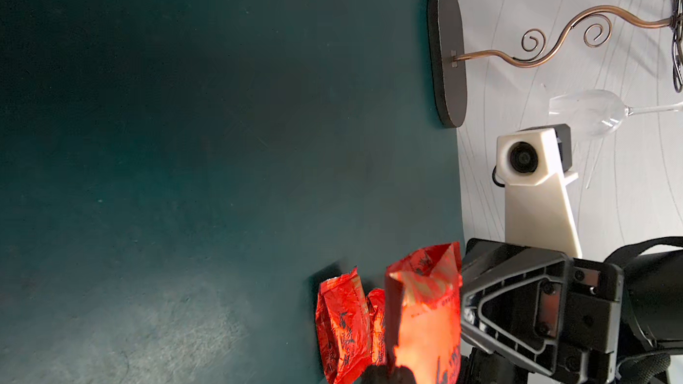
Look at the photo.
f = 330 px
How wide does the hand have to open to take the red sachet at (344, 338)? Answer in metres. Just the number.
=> 0.050
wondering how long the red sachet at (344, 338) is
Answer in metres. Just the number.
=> 0.098
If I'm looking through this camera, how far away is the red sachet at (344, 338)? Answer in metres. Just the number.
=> 0.299
